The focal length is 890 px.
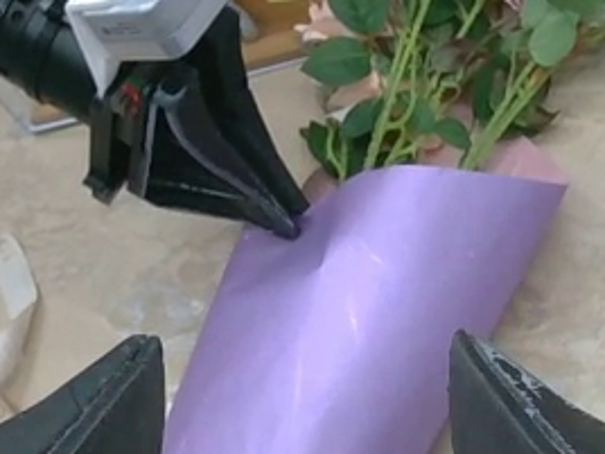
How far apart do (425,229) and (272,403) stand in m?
0.105

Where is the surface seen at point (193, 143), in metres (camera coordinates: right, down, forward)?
(-0.048, -0.036, 0.390)

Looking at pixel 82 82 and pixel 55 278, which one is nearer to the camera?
pixel 82 82

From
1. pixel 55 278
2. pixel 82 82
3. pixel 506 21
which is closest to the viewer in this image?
pixel 82 82

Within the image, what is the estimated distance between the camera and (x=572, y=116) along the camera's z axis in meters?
0.529

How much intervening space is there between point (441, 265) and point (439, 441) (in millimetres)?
111

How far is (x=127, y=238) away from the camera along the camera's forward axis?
60.3cm

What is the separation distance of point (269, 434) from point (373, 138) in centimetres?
19.1

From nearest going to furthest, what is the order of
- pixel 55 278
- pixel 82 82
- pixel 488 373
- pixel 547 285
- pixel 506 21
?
pixel 488 373
pixel 82 82
pixel 547 285
pixel 506 21
pixel 55 278

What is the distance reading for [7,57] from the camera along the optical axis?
383 mm

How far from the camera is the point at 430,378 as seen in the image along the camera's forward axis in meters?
0.392

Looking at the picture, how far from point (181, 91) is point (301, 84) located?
0.257 meters

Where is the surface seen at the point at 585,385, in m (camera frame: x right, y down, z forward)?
(0.143, 0.080, 0.445)

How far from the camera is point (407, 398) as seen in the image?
1.274 feet

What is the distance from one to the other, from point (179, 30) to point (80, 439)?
0.253 meters

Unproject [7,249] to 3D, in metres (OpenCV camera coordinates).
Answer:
(-0.210, 0.016, 0.636)

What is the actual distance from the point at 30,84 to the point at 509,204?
0.218 meters

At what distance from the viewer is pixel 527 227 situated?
1.330 ft

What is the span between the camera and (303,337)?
407mm

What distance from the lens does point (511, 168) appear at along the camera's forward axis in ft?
1.719

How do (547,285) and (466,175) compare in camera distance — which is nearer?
(466,175)

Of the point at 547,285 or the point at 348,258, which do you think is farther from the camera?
the point at 547,285

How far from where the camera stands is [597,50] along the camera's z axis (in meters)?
0.547
